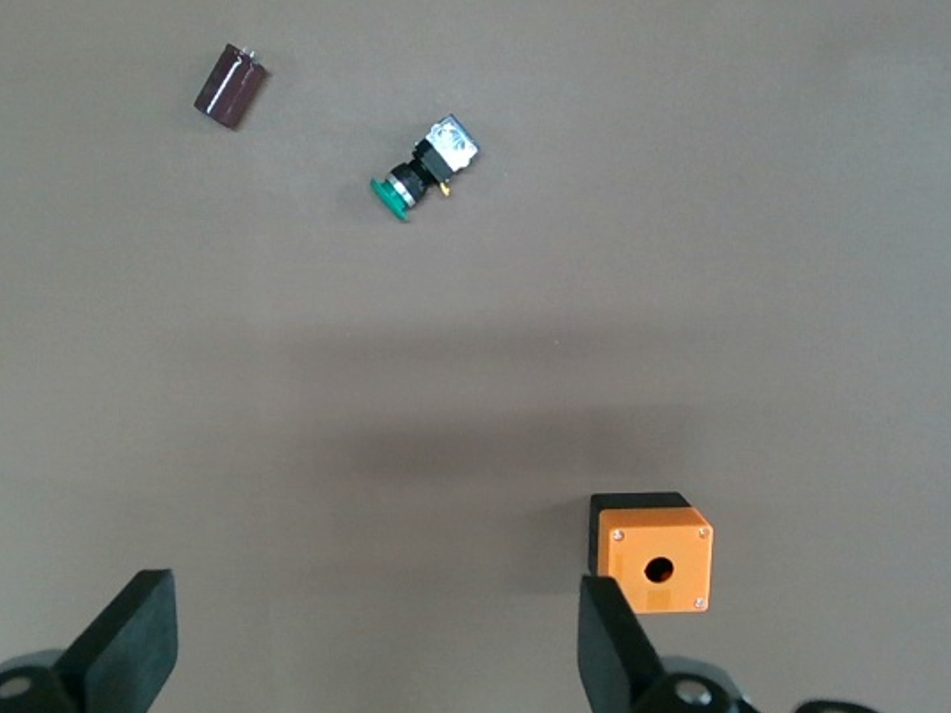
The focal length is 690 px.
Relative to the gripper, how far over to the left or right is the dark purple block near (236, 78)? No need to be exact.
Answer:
12 centimeters to the left or so.
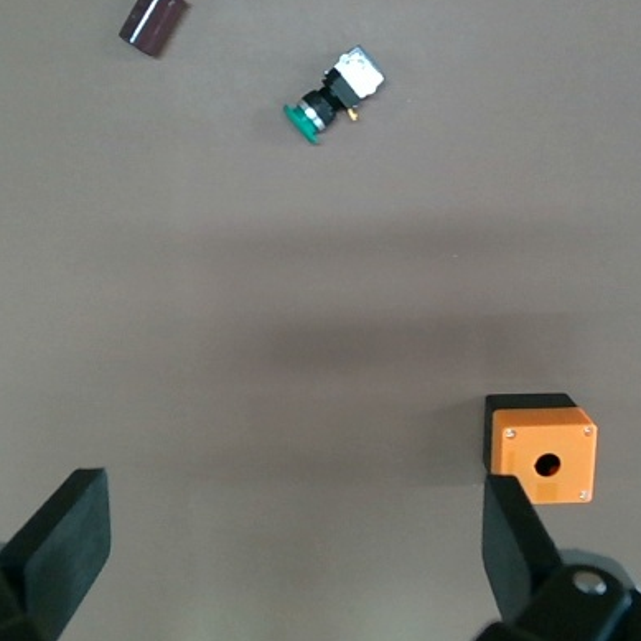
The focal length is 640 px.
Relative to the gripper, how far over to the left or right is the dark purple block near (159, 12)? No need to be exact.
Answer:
13 centimeters to the left or so.
